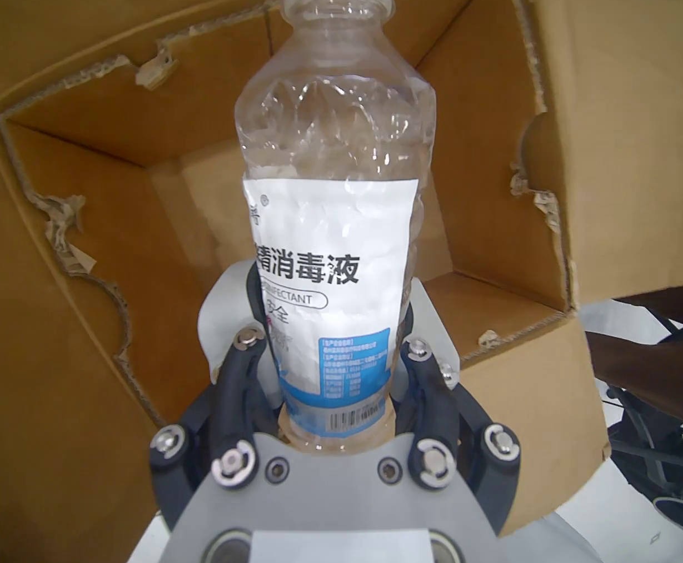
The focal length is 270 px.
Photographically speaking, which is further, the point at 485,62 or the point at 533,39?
the point at 485,62

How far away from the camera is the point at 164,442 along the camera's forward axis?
0.07 meters

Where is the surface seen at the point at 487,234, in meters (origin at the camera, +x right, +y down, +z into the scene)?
(0.136, -0.044, 0.246)

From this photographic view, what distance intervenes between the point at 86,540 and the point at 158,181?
0.28 m

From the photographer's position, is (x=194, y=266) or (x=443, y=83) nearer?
(x=443, y=83)

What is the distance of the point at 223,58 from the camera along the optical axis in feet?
0.48

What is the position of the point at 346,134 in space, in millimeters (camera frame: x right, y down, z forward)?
(1, -36, 65)

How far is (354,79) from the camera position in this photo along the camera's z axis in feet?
0.21

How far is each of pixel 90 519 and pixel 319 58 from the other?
0.20 metres

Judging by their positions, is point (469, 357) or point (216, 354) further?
point (469, 357)

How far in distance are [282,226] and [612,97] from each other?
217 millimetres

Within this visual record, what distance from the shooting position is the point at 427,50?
224 mm

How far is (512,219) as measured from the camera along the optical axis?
8.24 inches

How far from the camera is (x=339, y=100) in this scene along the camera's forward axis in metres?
0.06

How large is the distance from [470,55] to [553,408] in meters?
0.26

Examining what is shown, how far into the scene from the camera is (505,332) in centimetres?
19.2

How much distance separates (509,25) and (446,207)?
168 millimetres

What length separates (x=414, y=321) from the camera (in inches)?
4.23

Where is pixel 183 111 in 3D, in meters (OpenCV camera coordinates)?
(-0.113, -0.122, 0.182)

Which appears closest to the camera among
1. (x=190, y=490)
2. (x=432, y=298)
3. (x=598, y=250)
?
(x=190, y=490)

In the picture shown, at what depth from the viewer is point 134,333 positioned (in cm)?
16.4

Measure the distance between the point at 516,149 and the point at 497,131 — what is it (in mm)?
22

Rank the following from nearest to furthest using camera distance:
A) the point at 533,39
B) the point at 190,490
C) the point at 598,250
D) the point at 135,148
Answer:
the point at 190,490 → the point at 533,39 → the point at 598,250 → the point at 135,148
